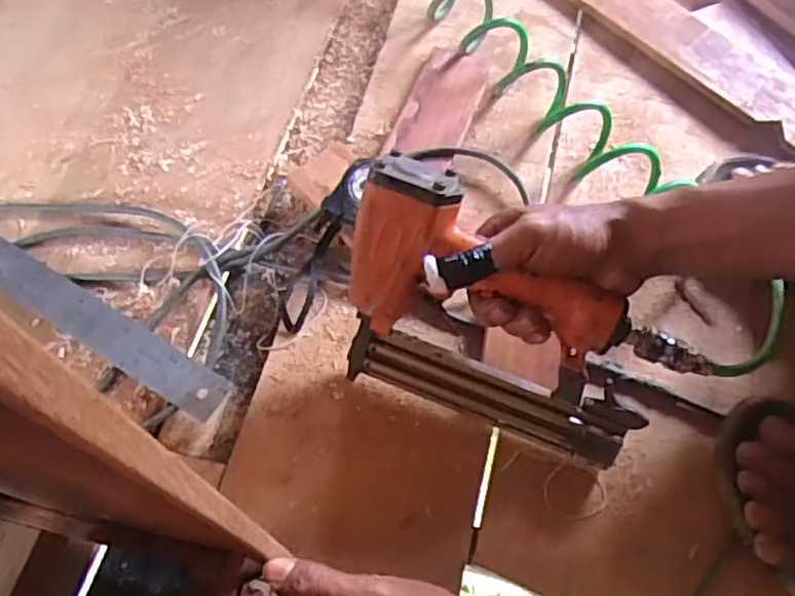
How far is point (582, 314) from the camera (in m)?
0.450
